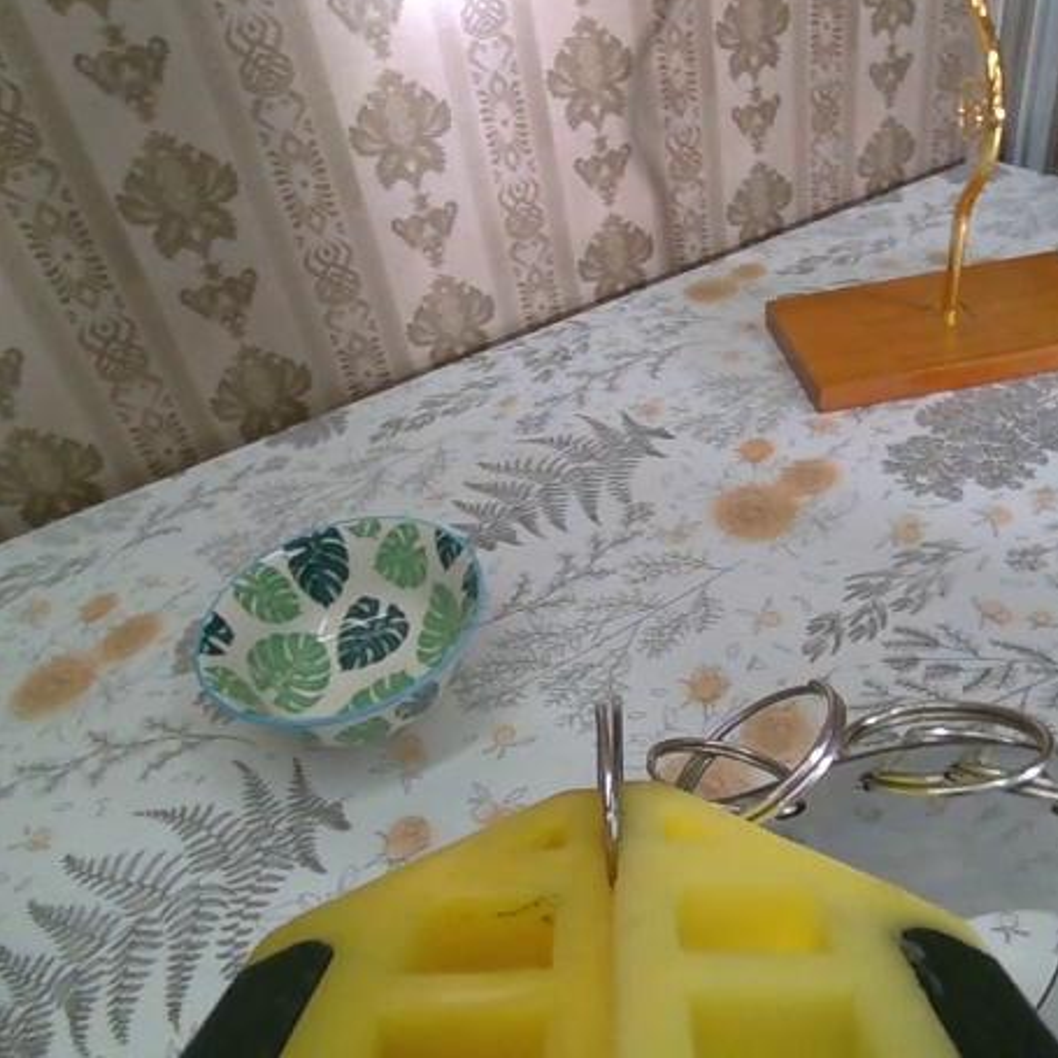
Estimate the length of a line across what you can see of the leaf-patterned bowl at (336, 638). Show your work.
Actual size ≈ 10.6 cm
Opposite edges: (228, 587), (455, 657)
Size in pixels = √((455 − 228)² + (657 − 587)²) = 238 px
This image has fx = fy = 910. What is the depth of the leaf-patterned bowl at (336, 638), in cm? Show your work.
Depth = focal length × actual size / size in pixels = 910 × 10.6 / 238 = 40.5 cm
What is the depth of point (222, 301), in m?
0.569
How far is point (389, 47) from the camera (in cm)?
54.9
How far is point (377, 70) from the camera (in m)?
0.552
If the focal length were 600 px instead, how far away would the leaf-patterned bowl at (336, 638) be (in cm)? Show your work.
Depth = focal length × actual size / size in pixels = 600 × 10.6 / 238 = 26.7 cm
